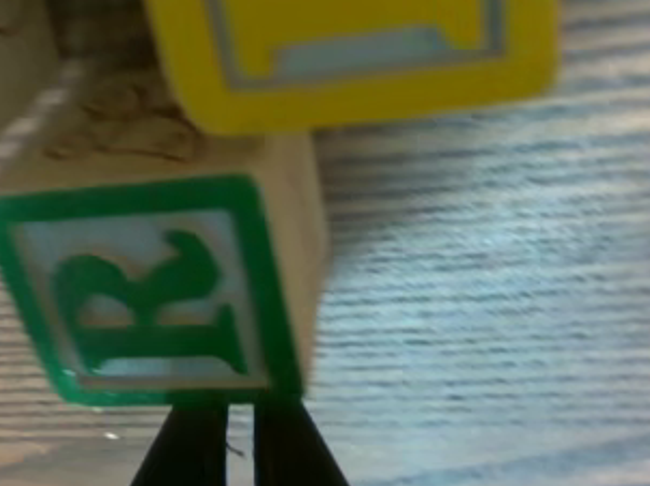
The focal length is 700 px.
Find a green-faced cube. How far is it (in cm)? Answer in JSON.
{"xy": [158, 226], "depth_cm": 6.7}
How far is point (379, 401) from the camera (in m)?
0.116
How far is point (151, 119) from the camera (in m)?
0.078
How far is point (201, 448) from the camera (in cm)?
7.2
